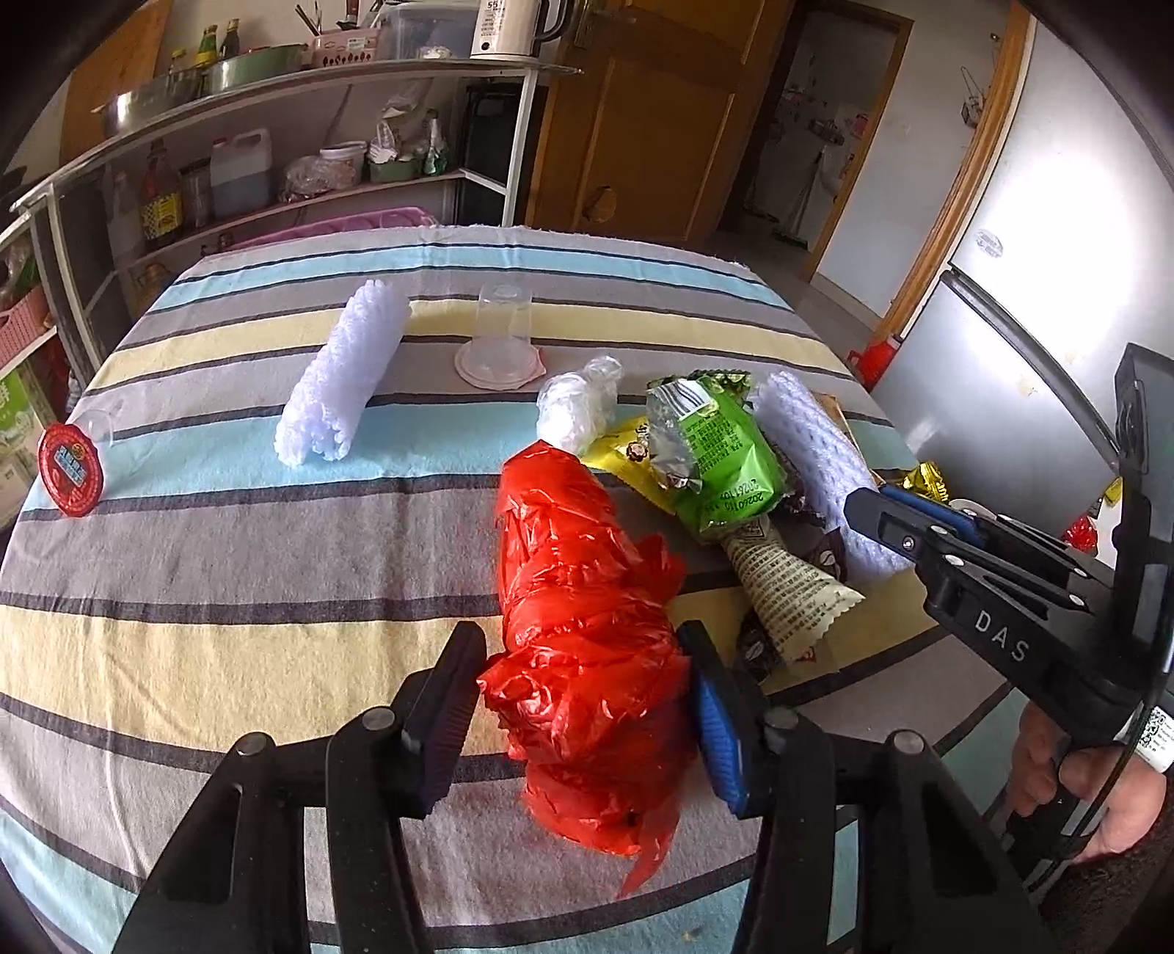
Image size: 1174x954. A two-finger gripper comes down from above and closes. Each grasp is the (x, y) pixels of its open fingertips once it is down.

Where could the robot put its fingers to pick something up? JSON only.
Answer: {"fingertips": [[464, 363], [533, 327]]}

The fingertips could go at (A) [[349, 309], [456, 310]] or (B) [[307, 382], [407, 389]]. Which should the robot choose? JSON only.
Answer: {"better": "B", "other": "slips"}

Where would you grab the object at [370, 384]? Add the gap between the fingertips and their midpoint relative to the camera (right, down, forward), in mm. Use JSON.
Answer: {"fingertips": [[294, 383], [423, 390]], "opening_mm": 66, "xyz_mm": [-102, -58, 180]}

